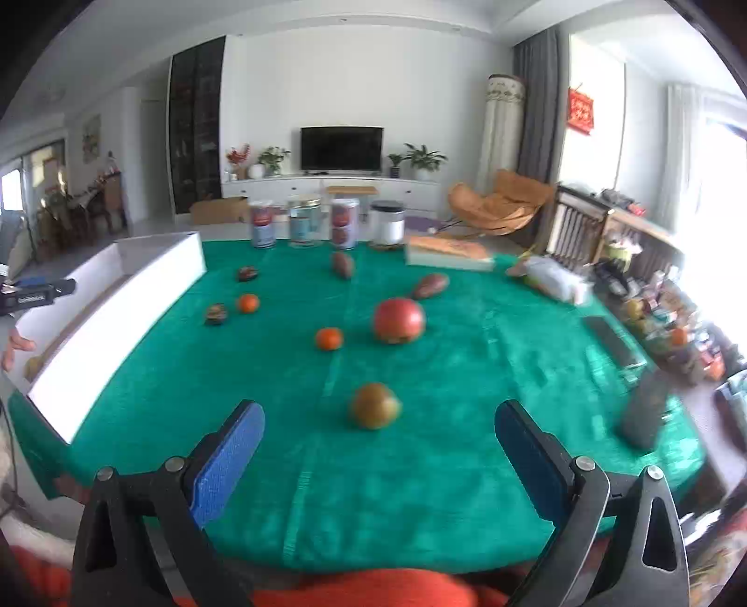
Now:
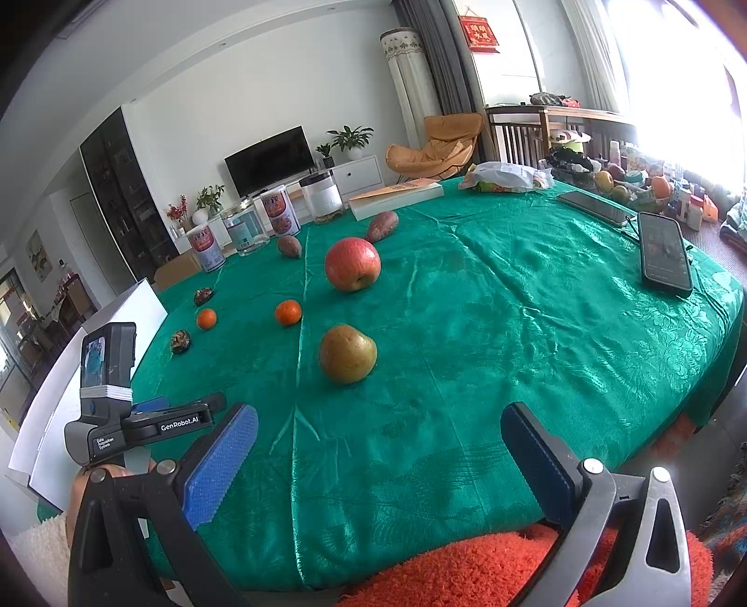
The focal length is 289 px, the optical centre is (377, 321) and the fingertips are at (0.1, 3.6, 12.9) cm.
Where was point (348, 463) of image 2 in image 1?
[348, 490]
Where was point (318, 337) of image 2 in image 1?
[349, 375]
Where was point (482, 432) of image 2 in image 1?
[450, 501]
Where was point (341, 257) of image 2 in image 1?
[391, 313]
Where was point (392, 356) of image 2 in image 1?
[405, 417]
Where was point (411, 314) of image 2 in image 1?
[429, 386]
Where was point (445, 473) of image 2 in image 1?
[415, 520]
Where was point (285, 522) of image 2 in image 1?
[284, 516]
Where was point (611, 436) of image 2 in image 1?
[536, 537]
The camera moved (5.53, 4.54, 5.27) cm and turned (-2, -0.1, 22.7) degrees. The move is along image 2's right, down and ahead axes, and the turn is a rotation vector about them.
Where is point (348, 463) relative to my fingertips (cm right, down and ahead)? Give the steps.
Match in image 1: (348, 490)
Lens distortion: too large to triangulate
Estimated depth ≈ 18.6 cm
Right of the camera ≈ -2.1 cm
Down from the camera ≈ 10.1 cm
From the fingertips = (right, down, depth) - fingertips = (-2.1, 10.1, 18.6) - (0.1, 3.6, 12.9) = (-2.2, 6.5, 5.7) cm
Would closing now pinch that exact spot? no
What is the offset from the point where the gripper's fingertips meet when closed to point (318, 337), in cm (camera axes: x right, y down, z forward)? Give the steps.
Match in image 1: (349, 375)
Lens distortion: small
Without the rotation = (349, 375) rotated by (2, 0.1, -22.7) degrees = (371, 371)
Parallax in x = 371 - 318 = 53 px
Pixels from centre = 371 - 377 = -6 px
Depth = (focal length · move right - pixels from centre · move ahead) / parallax = (289 · 5.53 - (-6) · 5.27) / 53 = (1598.17 - (-31.62)) / 53 = 1629.79 / 53 = 30.8 cm
Right of the camera ≈ -6.5 cm
Down from the camera ≈ 1.8 cm
From the fingertips = (right, down, depth) - fingertips = (-6.5, 1.8, 30.8) - (0.1, 3.6, 12.9) = (-6.6, -1.8, 17.9) cm
Would closing now pinch that exact spot? no
